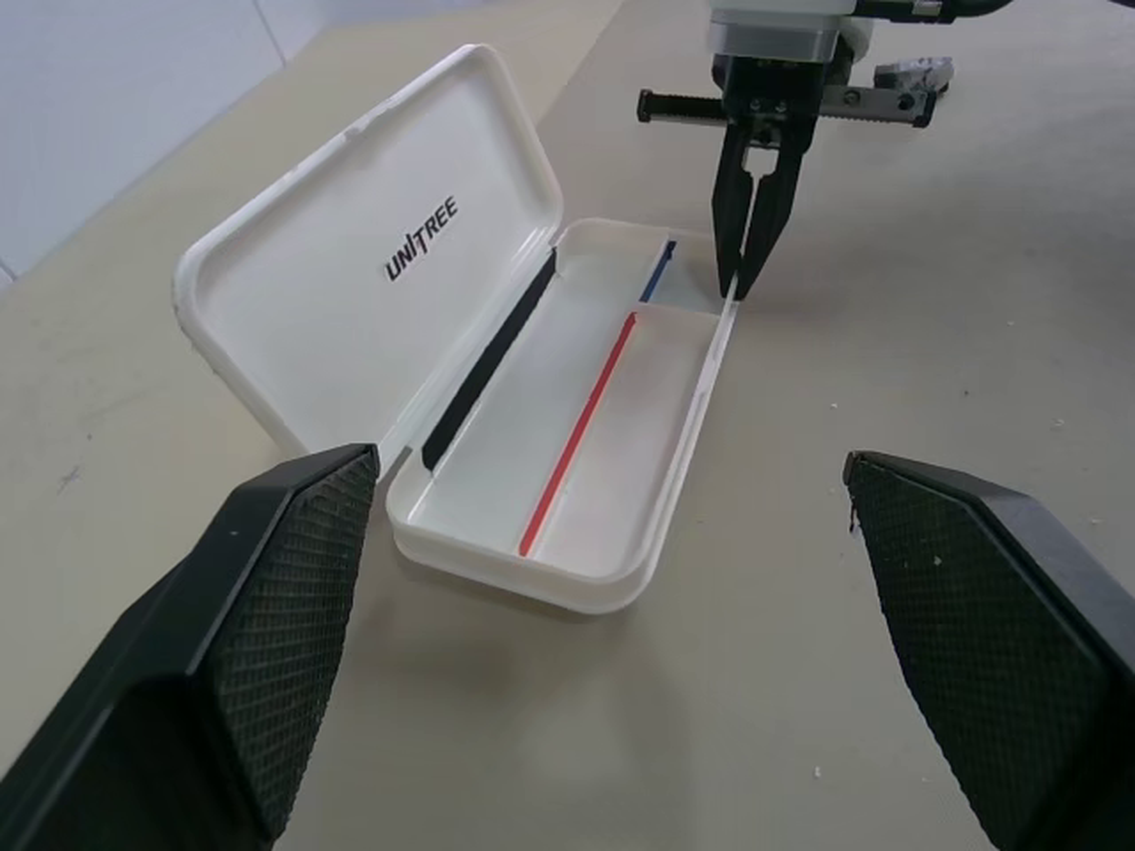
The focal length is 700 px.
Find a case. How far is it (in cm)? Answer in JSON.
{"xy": [396, 302], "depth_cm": 25.6}
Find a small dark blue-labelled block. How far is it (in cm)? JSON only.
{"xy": [219, 630], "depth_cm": 5.9}
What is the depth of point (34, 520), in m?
0.33
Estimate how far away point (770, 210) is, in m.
0.28
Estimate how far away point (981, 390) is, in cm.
23.9
